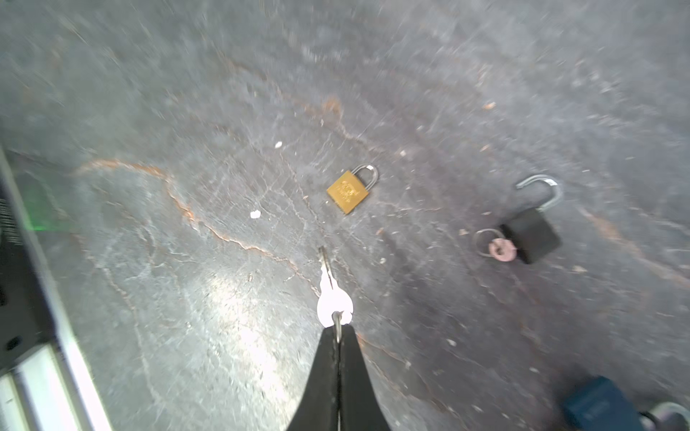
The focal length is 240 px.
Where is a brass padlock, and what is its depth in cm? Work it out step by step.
Location: (348, 192)
Endpoints: (343, 173), (365, 196)
Size in the image = √((365 − 343)² + (196 − 173)²) = 32 px
Real size ≈ 2.5 cm
Distance = focal length × real size / size in the image = 240 × 2.5 / 32 = 18.8 cm
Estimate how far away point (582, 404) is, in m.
0.15
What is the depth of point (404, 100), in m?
0.22
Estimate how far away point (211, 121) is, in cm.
21.7
